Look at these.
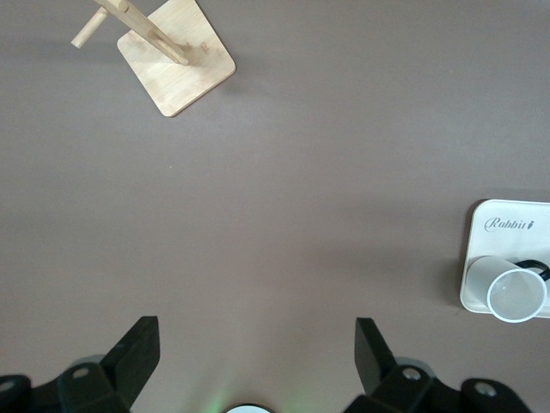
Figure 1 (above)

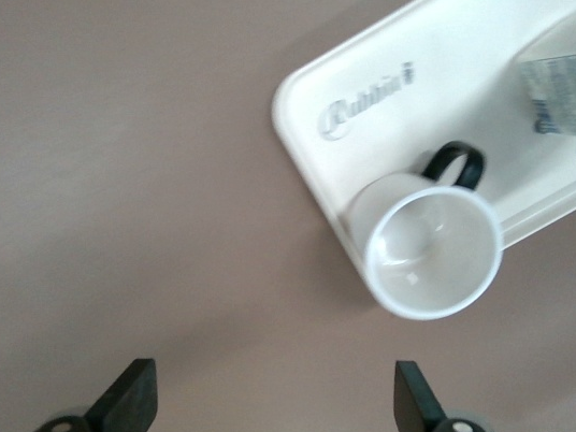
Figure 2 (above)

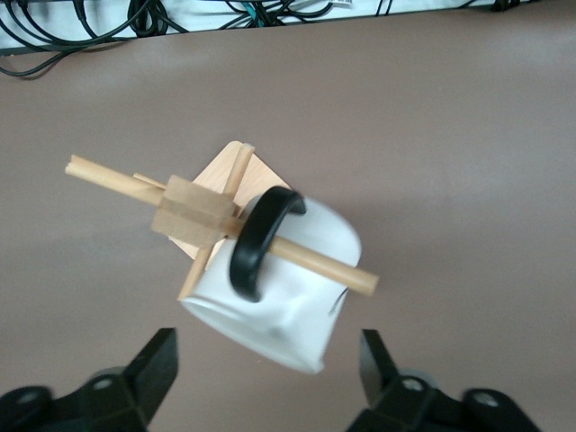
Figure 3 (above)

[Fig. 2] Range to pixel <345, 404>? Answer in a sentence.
Its depth is about 41 cm.

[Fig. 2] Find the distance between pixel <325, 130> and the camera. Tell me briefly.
Approximately 34 cm.

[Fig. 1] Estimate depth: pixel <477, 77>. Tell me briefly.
58 cm.

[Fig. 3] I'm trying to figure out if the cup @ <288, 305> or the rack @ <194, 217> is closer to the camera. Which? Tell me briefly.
Looks like the rack.

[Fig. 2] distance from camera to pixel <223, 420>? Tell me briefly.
Maybe 41 cm.

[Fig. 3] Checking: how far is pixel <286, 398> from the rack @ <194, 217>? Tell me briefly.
About 42 cm apart.

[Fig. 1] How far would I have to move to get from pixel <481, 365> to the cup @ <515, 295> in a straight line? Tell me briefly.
Looks like 17 cm.

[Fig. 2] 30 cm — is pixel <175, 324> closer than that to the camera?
no

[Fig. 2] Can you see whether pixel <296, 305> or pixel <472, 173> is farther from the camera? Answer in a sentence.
That would be pixel <296, 305>.

